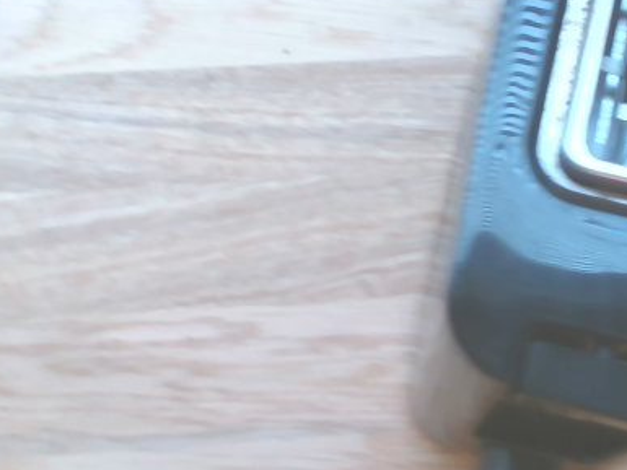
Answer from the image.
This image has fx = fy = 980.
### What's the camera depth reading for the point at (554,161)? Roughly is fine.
23 cm.

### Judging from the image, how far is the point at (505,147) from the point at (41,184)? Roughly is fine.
22 cm.

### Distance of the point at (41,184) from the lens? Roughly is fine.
39 cm.

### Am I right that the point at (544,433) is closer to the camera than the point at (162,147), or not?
Yes.

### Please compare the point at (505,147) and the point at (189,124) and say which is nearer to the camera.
The point at (505,147).

